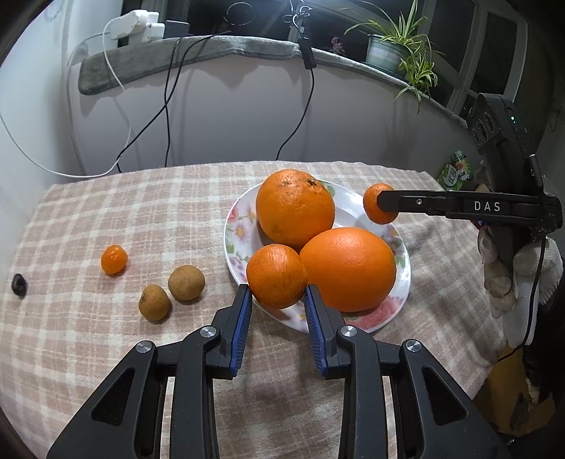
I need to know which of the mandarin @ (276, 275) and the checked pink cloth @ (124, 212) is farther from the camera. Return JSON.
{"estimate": "checked pink cloth"}

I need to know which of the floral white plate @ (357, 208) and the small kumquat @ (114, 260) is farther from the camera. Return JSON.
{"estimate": "floral white plate"}

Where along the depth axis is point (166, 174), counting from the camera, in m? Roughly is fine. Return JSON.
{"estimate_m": 0.26}

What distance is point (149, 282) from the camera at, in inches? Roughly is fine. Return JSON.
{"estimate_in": 6}

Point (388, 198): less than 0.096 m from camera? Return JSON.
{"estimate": false}

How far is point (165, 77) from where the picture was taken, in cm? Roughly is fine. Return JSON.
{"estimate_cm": 28}

